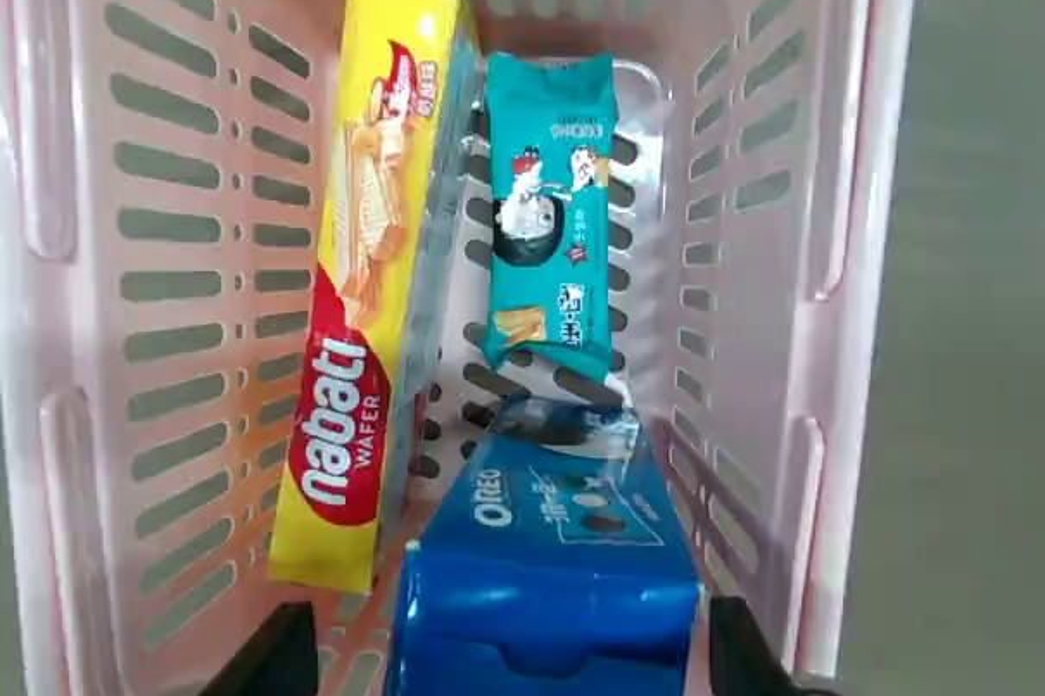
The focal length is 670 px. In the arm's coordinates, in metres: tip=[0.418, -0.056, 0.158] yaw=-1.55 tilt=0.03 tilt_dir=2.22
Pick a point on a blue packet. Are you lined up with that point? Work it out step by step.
Blue packet: pixel (544, 615)
Where the gripper would land: (518, 603)
Gap right in the image ~ 0.007 m
Gap up in the image ~ 0.008 m
Image right, in the arm's axes = (cos(yaw), sin(yaw)) = (cos(-1.55), sin(-1.55)) = (0.021, -1.000)
Image up, in the arm's axes = (-sin(yaw), cos(yaw)) = (1.000, 0.021)
Move = gap right * image right + gap up * image up = 0.007 * (0.021, -1.000) + 0.008 * (1.000, 0.021) = (0.008, -0.007) m
Goal = tip + move = (0.418, -0.056) + (0.008, -0.007) = (0.426, -0.063) m
Length of the move = sqrt(0.008**2 + (-0.007)**2) = 0.011 m
Lined up (within 0.02 m)? 0.011 < 0.02, so yes
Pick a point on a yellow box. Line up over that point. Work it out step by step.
Yellow box: pixel (367, 265)
Where the gripper would land: (518, 603)
Gap right in the image ~ -0.049 m
Gap up in the image ~ 0.079 m
Image right, in the arm's axes = (cos(yaw), sin(yaw)) = (cos(-1.55), sin(-1.55)) = (0.021, -1.000)
Image up, in the arm's axes = (-sin(yaw), cos(yaw)) = (1.000, 0.021)
Move = gap right * image right + gap up * image up = -0.049 * (0.021, -1.000) + 0.079 * (1.000, 0.021) = (0.078, 0.051) m
Goal = tip + move = (0.418, -0.056) + (0.078, 0.051) = (0.496, -0.005) m
Length of the move = sqrt(0.078**2 + 0.051**2) = 0.093 m
Lined up to begin with (within 0.02 m)? 0.093 >= 0.02, so no
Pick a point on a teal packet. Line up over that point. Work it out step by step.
Teal packet: pixel (548, 209)
Where the gripper would land: (518, 603)
Gap right in the image ~ 0.003 m
Gap up in the image ~ 0.101 m
Image right, in the arm's axes = (cos(yaw), sin(yaw)) = (cos(-1.55), sin(-1.55)) = (0.021, -1.000)
Image up, in the arm's axes = (-sin(yaw), cos(yaw)) = (1.000, 0.021)
Move = gap right * image right + gap up * image up = 0.003 * (0.021, -1.000) + 0.101 * (1.000, 0.021) = (0.101, -0.001) m
Goal = tip + move = (0.418, -0.056) + (0.101, -0.001) = (0.519, -0.057) m
Length of the move = sqrt(0.101**2 + (-0.001)**2) = 0.101 m
Lined up to begin with (within 0.02 m)? 0.101 >= 0.02, so no
